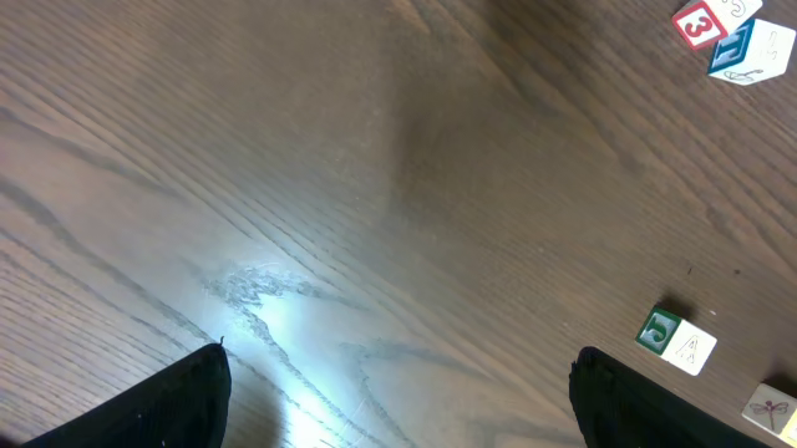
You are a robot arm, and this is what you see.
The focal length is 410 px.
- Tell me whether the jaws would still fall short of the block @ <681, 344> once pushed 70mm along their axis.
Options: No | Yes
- Yes
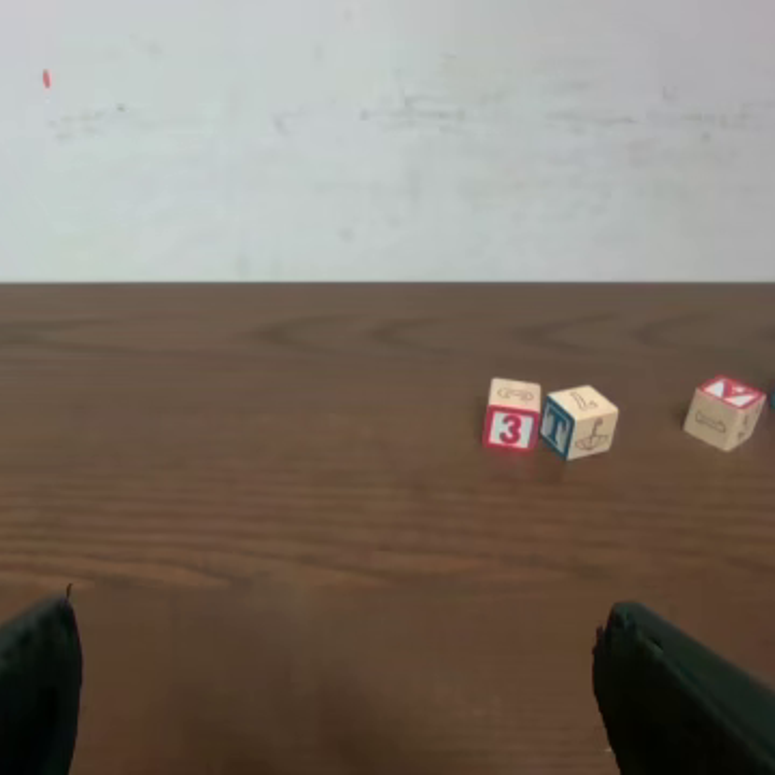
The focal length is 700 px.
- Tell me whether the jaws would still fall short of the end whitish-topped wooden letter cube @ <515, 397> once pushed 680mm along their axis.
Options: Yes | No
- No
